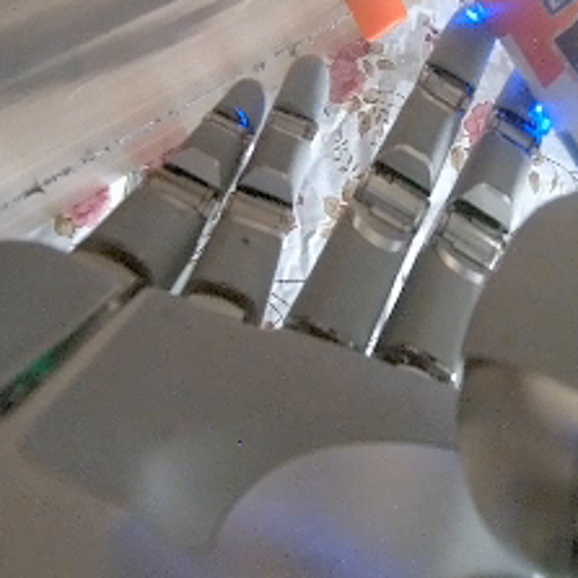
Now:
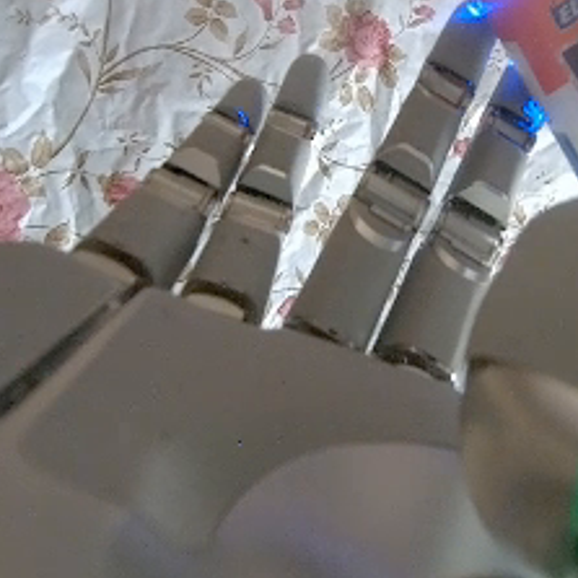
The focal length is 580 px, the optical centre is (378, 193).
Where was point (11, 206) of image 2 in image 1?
hidden
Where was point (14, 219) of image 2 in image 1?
hidden
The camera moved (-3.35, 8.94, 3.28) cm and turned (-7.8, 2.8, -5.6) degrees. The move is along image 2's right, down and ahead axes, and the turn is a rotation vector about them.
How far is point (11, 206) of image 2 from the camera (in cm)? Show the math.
Match in image 1: hidden, so can't triangulate
Estimated depth: about 49.9 cm
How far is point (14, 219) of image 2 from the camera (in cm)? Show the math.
Match in image 1: hidden, so can't triangulate
Estimated depth: about 50.0 cm
